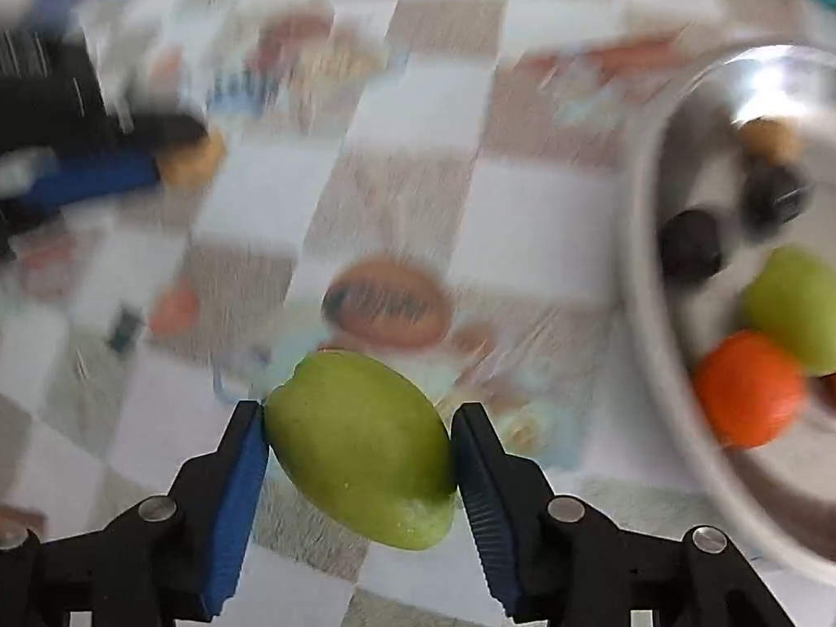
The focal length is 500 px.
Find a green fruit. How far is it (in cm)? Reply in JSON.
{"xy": [355, 434], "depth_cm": 10.4}
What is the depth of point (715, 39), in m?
0.199
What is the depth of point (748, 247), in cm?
16.2
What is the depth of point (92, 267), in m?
0.264
